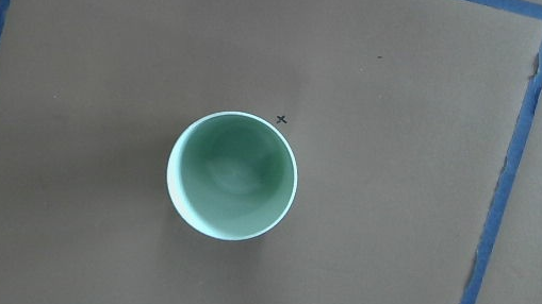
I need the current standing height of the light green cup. 0.076 m
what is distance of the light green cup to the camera 0.369 m
